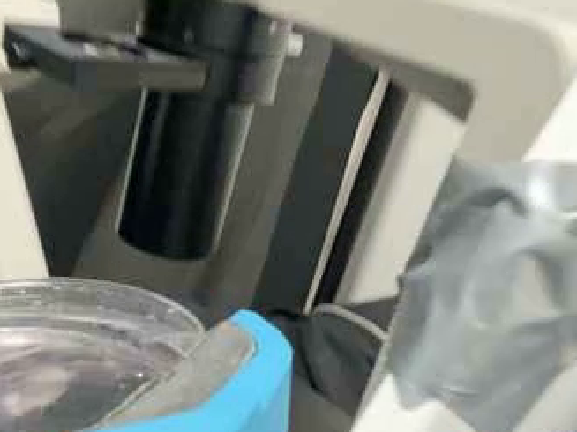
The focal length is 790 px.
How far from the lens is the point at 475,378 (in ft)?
0.691

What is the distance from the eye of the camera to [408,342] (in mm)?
220

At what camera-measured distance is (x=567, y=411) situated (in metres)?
0.244

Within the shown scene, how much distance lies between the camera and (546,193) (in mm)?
209

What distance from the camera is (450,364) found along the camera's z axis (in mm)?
210

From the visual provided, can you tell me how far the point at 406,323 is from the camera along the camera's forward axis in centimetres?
22.5

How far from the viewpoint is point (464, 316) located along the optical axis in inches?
8.28

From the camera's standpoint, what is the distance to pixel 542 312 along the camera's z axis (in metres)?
0.211
